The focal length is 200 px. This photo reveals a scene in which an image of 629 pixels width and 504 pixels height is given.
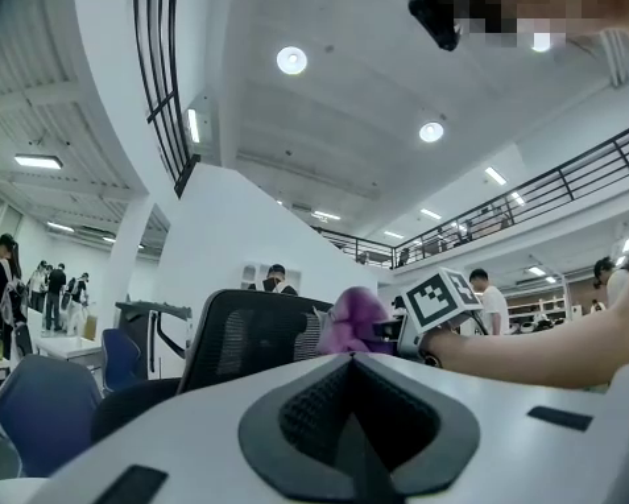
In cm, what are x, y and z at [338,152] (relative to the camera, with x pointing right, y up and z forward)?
(58.7, 275.2, 514.7)

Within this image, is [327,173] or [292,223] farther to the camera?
[327,173]

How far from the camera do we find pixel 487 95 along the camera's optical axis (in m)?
2.421

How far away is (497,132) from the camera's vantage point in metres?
2.904

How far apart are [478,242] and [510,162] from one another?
3.160 metres

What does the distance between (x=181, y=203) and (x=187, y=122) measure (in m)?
2.885

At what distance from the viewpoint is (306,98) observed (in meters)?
3.879

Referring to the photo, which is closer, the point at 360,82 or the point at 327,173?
the point at 360,82

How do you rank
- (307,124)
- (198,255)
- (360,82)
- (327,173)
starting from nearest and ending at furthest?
(198,255) → (360,82) → (307,124) → (327,173)

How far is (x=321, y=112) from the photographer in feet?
13.658

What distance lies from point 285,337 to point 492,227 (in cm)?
468.5

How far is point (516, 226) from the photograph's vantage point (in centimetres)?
226.7

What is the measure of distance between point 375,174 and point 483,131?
10.294ft

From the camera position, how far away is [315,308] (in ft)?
1.035

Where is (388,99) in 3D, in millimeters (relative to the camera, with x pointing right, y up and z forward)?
(1442, 3299, 3469)

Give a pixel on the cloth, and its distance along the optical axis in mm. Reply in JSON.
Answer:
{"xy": [354, 318], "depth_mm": 289}

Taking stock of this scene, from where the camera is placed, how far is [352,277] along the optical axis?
11.146 ft

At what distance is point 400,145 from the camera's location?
4.425 metres
